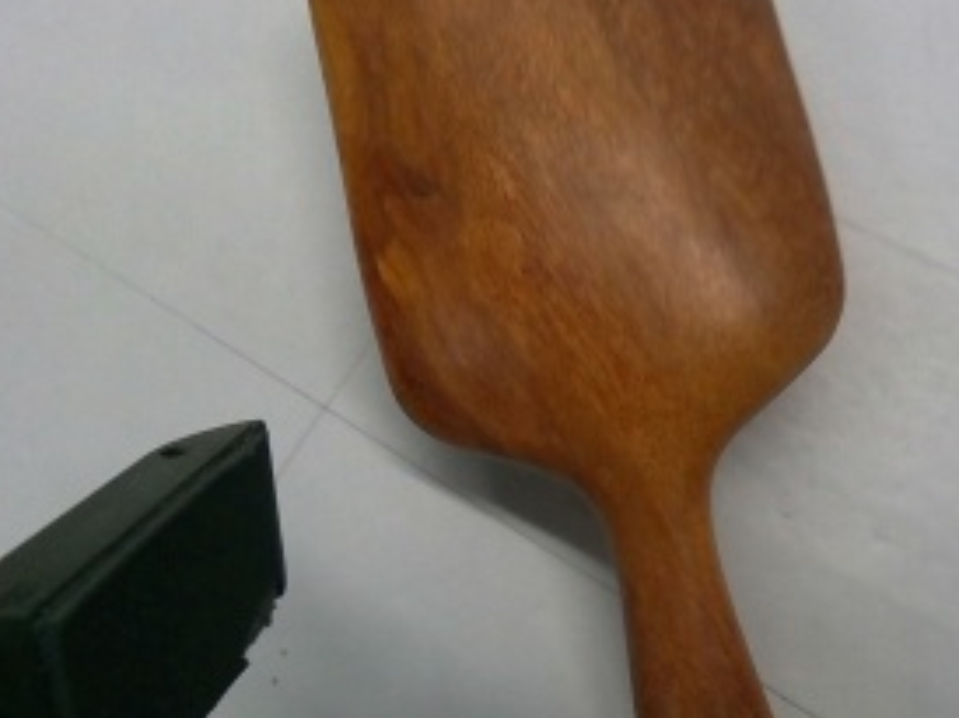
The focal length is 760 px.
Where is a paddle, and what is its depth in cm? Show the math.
Pixel: (593, 211)
Edge pixels: (430, 431), (805, 361)
Size in the image = √((805 − 430)² + (431 − 361)²) = 381 px
Real size ≈ 6.4 cm
Depth = focal length × real size ÷ size in the image = 760 × 6.4 ÷ 381 = 12.8 cm
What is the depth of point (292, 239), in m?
0.18
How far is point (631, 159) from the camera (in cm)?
12.4
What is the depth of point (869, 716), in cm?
14.0
